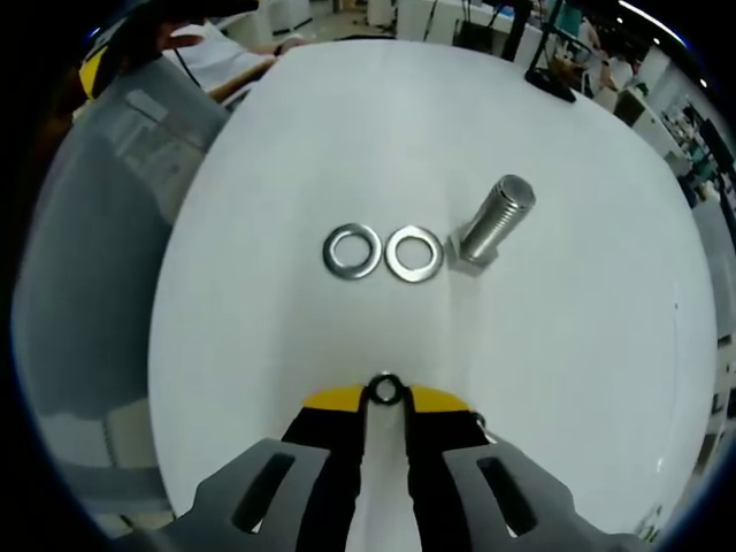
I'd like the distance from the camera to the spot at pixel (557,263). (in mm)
Estimated at 143 millimetres.
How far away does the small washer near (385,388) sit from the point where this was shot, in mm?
I'd estimate 121 millimetres.
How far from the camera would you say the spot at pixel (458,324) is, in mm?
Depth: 131 millimetres.
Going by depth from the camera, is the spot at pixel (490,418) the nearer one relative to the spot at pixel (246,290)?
yes
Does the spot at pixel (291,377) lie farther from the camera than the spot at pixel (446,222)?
no
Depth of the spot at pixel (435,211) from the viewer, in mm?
154 millimetres or so.
